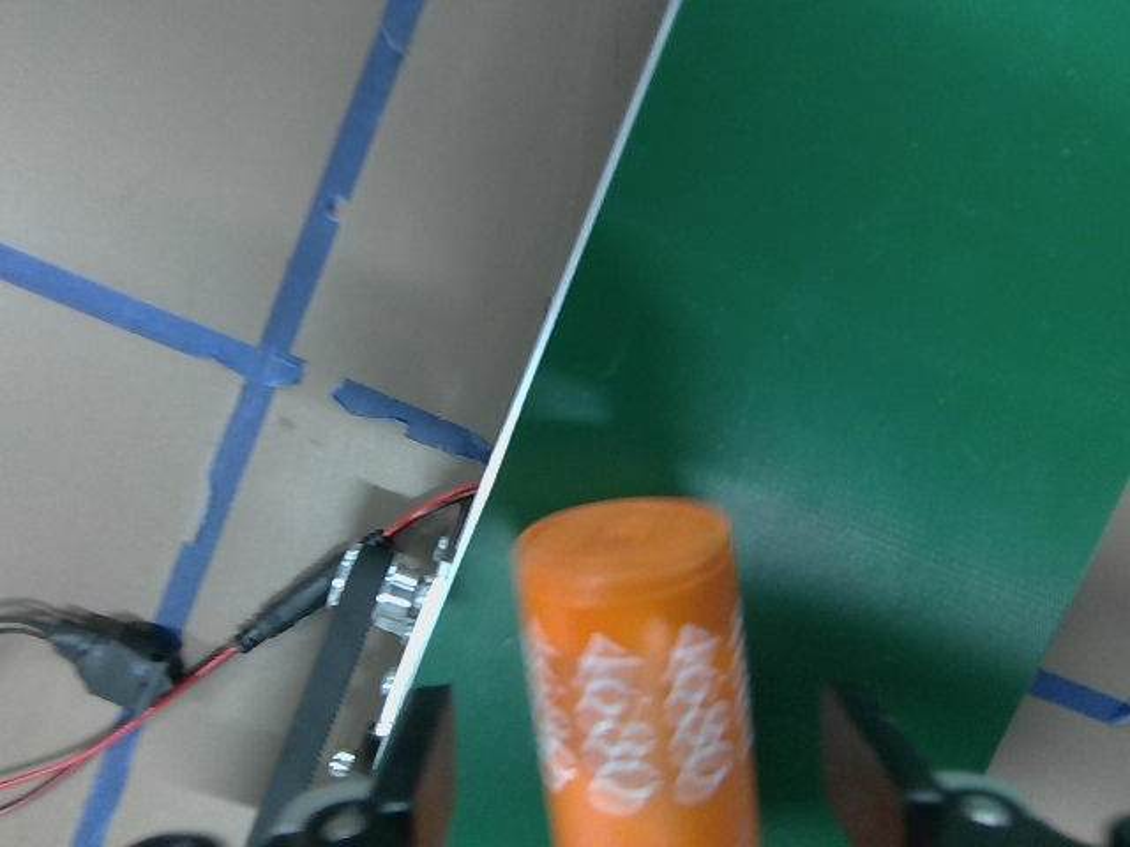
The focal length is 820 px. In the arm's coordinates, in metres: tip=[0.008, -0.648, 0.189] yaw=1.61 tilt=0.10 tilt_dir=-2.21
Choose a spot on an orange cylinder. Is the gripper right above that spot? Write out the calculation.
Orange cylinder: at (638, 671)
Spot straight below the gripper: (633, 717)
Gap right in the image ≈ 0.000 m
Gap up in the image ≈ 0.009 m
Image right, in the arm's axes = (cos(yaw), sin(yaw)) = (cos(1.61), sin(1.61)) = (-0.039, 0.999)
Image up, in the arm's axes = (-sin(yaw), cos(yaw)) = (-0.999, -0.039)
Move = gap right * image right + gap up * image up = 0.000 * (-0.039, 0.999) + 0.009 * (-0.999, -0.039) = (-0.009, 0.000) m
Goal = tip + move = (0.008, -0.648) + (-0.009, 0.000) = (-0.001, -0.648) m
Distance to move = sqrt((-0.009)^2 + 0.000^2) = 0.009 m
Lined up (within 0.02 m)? 0.009 < 0.02, so yes
